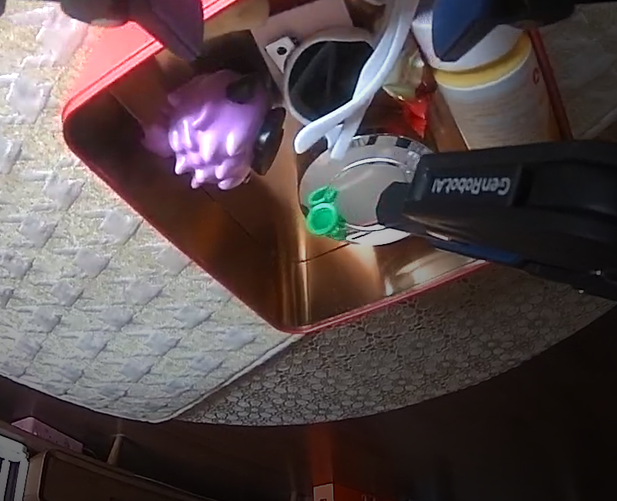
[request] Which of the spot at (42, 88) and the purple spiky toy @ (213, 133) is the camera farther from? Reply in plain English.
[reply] The spot at (42, 88) is the more distant one.
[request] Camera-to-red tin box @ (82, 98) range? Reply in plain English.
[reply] It's about 20.0 cm away.
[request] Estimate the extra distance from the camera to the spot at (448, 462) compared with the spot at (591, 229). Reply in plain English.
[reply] It's 206.2 cm deeper.
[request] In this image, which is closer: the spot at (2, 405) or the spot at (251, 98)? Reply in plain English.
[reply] Looks like the spot at (251, 98).
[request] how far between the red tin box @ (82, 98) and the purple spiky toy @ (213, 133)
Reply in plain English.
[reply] Best guess: 5.5 cm.
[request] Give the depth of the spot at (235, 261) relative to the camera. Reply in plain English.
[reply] Looks like 30.0 cm.
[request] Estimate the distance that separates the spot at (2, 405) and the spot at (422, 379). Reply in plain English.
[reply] It comes to 160.8 cm.
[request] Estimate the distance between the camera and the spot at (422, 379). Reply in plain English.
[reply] Around 51.7 cm.
